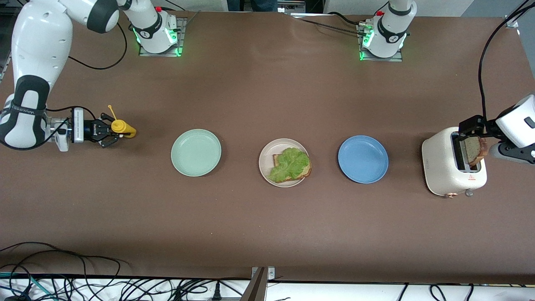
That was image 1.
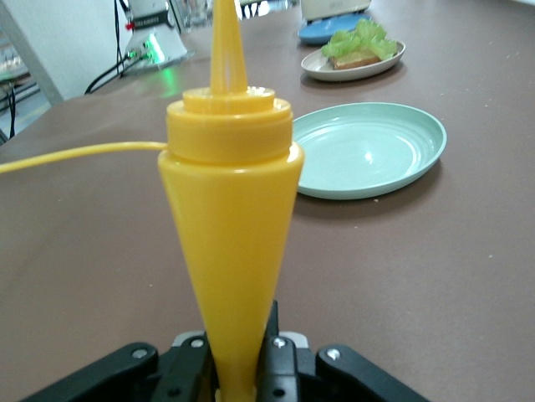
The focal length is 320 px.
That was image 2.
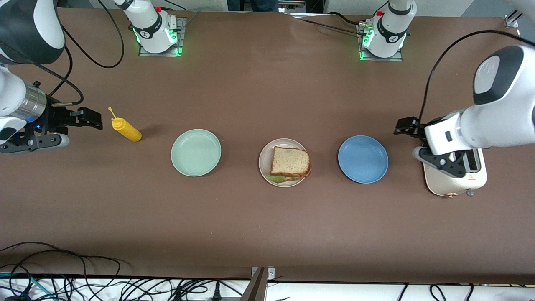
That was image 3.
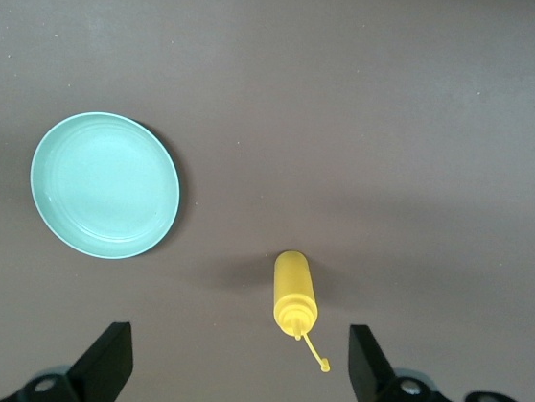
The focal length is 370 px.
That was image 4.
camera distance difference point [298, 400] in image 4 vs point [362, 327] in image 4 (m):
0.456
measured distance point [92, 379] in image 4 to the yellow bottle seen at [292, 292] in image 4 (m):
0.304
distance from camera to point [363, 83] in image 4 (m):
0.472
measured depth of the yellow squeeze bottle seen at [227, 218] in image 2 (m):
0.078
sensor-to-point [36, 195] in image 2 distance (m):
0.484
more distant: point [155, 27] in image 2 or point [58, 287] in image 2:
point [155, 27] in image 2
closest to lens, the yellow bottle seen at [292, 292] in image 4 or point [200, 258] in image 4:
yellow bottle seen at [292, 292] in image 4
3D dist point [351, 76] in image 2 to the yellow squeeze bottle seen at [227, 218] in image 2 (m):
0.566
